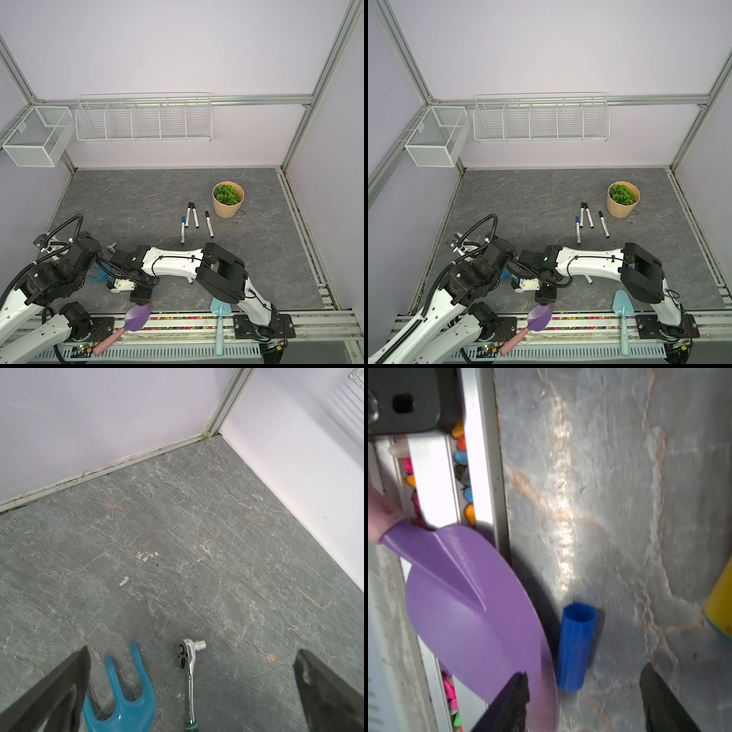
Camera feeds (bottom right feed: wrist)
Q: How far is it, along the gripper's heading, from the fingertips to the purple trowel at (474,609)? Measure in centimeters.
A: 3.2 centimeters
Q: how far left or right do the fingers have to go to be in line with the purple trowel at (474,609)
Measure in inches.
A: left 2.1 inches
